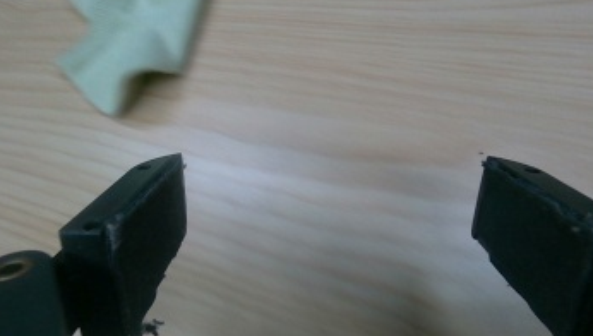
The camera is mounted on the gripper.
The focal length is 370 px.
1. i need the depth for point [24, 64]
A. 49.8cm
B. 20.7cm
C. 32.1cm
B
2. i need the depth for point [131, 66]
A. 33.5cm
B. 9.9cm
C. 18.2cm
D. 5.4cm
C
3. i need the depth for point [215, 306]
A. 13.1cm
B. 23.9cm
A
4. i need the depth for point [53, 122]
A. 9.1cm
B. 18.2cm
B
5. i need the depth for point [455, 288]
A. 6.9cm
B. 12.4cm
B
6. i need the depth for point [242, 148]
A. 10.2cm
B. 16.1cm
B
